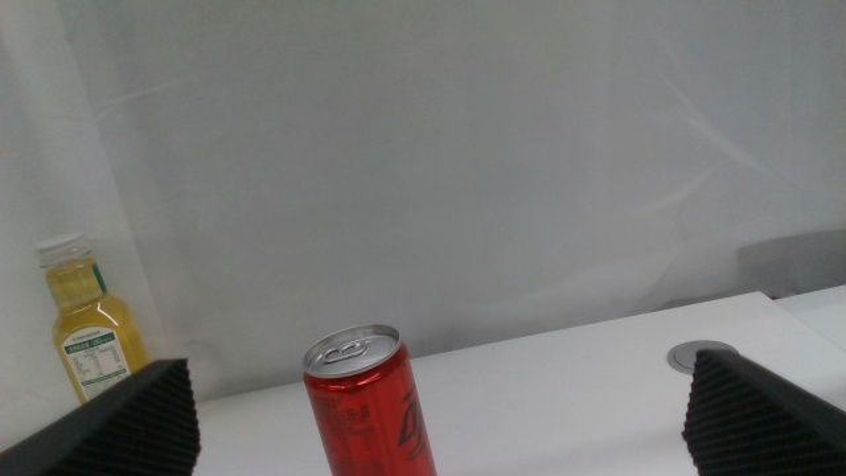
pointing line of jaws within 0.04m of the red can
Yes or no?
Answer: No
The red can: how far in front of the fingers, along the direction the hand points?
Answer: About 0.151m
